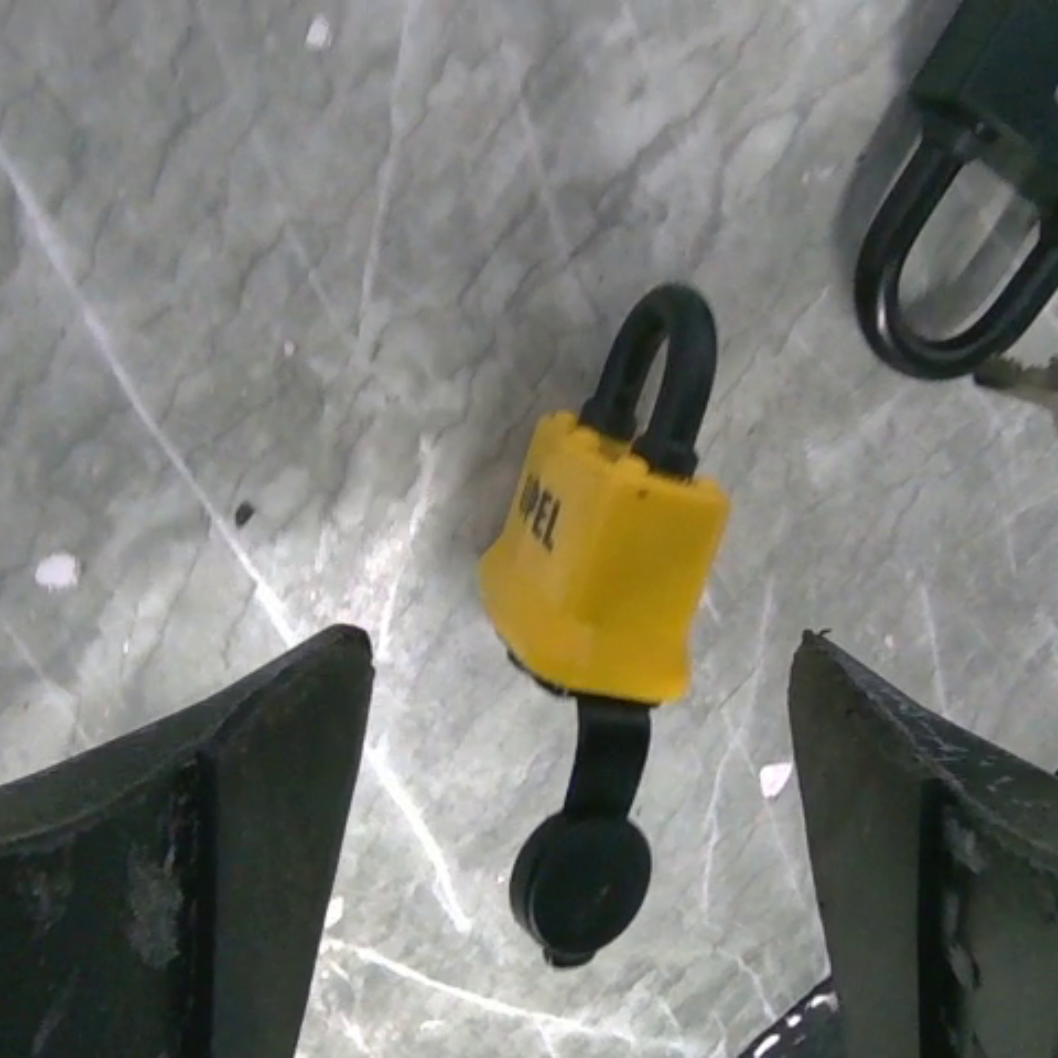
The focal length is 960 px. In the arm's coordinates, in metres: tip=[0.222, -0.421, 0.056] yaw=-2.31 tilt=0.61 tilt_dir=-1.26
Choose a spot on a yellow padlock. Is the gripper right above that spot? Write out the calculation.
Yellow padlock: at (602, 552)
Spot straight below the gripper: (578, 646)
Gap right in the picture ≈ 0.003 m
Gap up in the picture ≈ 0.018 m
Picture right, in the arm's axes = (cos(yaw), sin(yaw)) = (cos(-2.31), sin(-2.31)) = (-0.674, -0.739)
Picture up, in the arm's axes = (-sin(yaw), cos(yaw)) = (0.739, -0.674)
Move = gap right · picture right + gap up · picture up = 0.003 · (-0.674, -0.739) + 0.018 · (0.739, -0.674) = (0.011, -0.014) m
Goal = tip + move = (0.222, -0.421) + (0.011, -0.014) = (0.233, -0.435) m
Length of the move = √(0.011² + (-0.014)²) = 0.018 m
Lined up (within 0.02 m)? 0.018 < 0.02, so yes
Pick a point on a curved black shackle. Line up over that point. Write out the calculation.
Curved black shackle: at (668, 320)
Spot straight below the gripper: (578, 646)
Gap right in the picture ≈ 0.018 m
Gap up in the picture ≈ 0.048 m
Picture right, in the arm's axes = (cos(yaw), sin(yaw)) = (cos(-2.31), sin(-2.31)) = (-0.674, -0.739)
Picture up, in the arm's axes = (-sin(yaw), cos(yaw)) = (0.739, -0.674)
Move = gap right · picture right + gap up · picture up = 0.018 · (-0.674, -0.739) + 0.048 · (0.739, -0.674) = (0.023, -0.046) m
Goal = tip + move = (0.222, -0.421) + (0.023, -0.046) = (0.245, -0.467) m
Length of the move = √(0.023² + (-0.046)²) = 0.051 m
Lined up before the move (within 0.02 m)? 0.051 ≥ 0.02, so no
